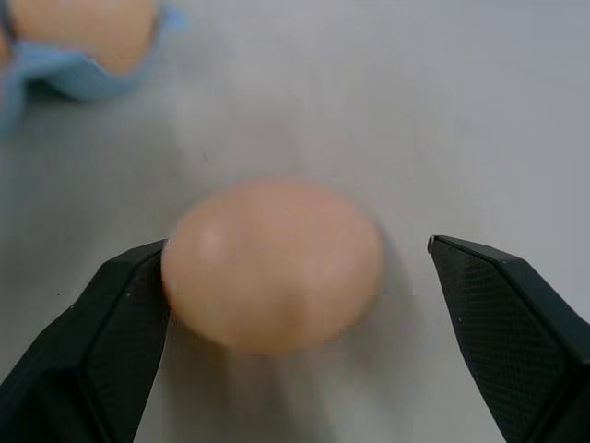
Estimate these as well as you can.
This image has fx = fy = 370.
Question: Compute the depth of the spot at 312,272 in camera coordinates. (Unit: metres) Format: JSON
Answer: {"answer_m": 0.076}

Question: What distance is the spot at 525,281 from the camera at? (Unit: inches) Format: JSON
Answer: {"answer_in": 2.7}

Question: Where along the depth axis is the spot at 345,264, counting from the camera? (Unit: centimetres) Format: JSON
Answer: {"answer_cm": 8.2}

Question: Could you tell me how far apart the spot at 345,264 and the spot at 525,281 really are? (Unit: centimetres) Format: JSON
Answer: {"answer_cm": 3.5}

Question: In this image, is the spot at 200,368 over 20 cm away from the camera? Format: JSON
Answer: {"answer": false}

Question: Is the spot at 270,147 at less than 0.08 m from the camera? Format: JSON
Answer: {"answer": false}

